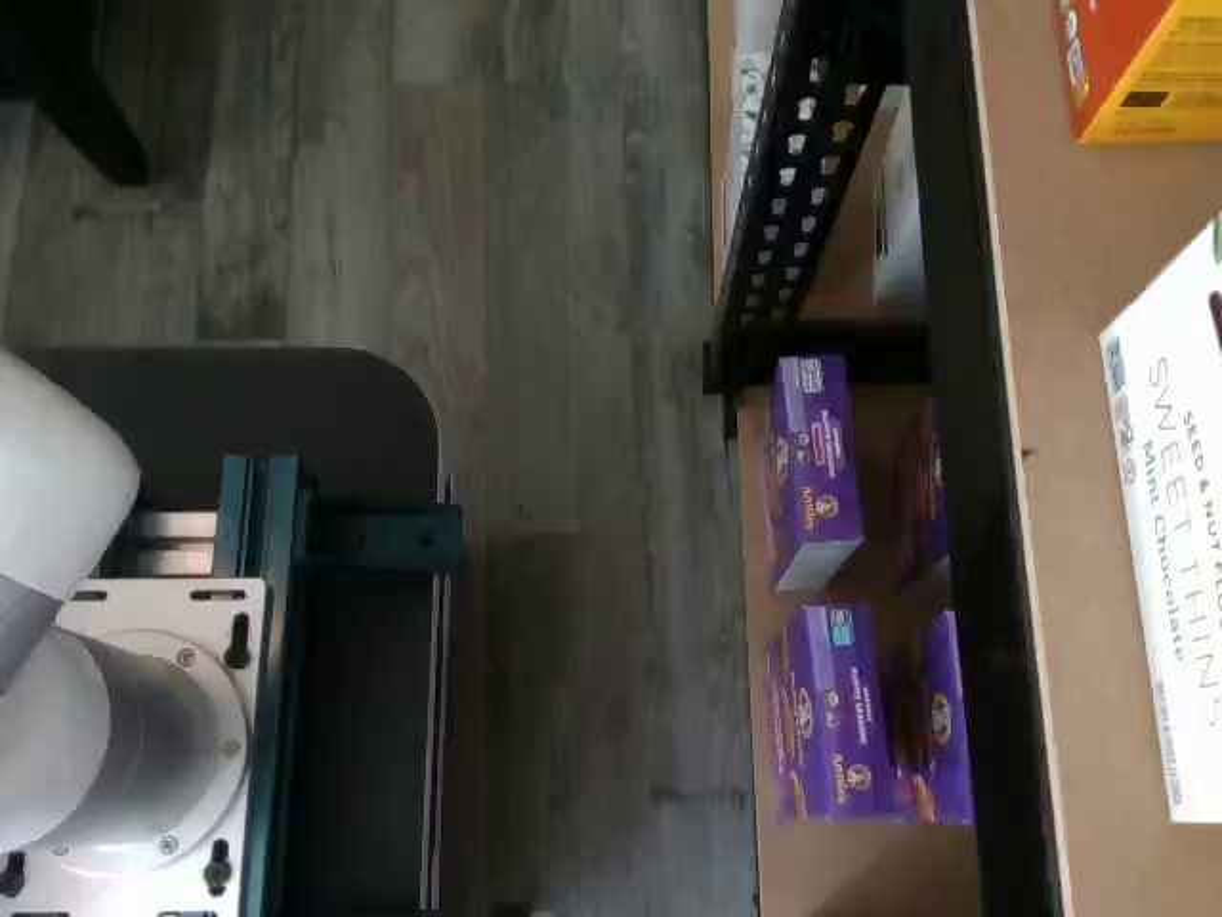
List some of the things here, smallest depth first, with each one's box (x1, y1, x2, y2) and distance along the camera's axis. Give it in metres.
white box: [1100, 222, 1222, 821]; 0.308 m
orange and yellow box: [1056, 0, 1222, 143]; 0.333 m
purple box: [768, 606, 895, 820]; 0.746 m
purple box: [764, 355, 863, 590]; 0.795 m
purple box: [886, 611, 974, 825]; 0.805 m
purple box: [895, 399, 951, 598]; 0.887 m
white box: [873, 88, 926, 315]; 0.978 m

